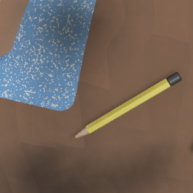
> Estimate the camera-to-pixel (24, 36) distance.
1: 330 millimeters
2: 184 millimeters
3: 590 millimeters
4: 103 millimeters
2: 184 millimeters
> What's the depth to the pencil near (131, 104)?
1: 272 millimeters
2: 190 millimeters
2: 190 millimeters
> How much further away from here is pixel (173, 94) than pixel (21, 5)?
28 millimeters
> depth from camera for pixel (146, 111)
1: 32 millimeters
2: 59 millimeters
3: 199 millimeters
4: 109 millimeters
3: 199 millimeters
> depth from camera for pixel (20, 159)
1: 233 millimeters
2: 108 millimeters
1: 233 millimeters
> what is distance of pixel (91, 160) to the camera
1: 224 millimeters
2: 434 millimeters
1: 224 millimeters
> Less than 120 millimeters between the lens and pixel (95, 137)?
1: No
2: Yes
1: No
